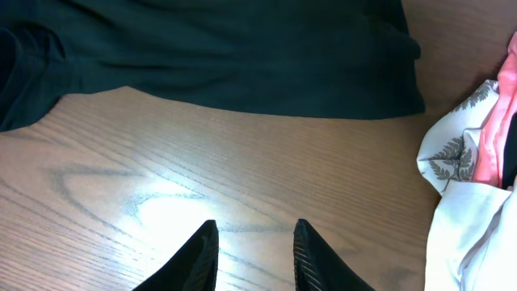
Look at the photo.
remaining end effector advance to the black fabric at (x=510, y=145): 7.4 in.
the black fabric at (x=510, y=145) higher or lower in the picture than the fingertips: Higher.
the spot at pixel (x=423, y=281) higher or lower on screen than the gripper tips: Lower.
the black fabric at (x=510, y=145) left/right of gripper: Right.
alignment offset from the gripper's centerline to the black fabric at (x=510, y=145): Right by 10.9 in; down by 1.9 in.
